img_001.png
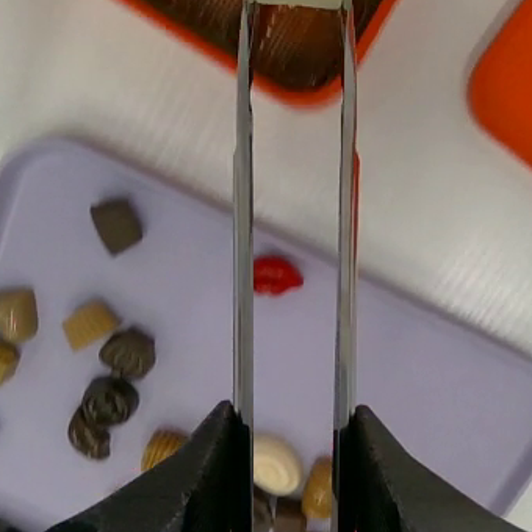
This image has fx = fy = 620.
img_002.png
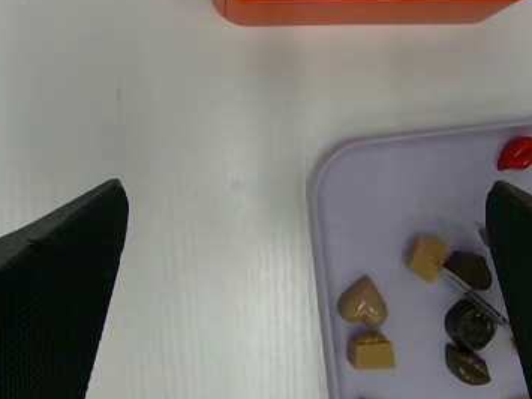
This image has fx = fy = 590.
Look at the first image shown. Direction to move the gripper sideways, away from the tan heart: right.
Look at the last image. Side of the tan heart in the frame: right.
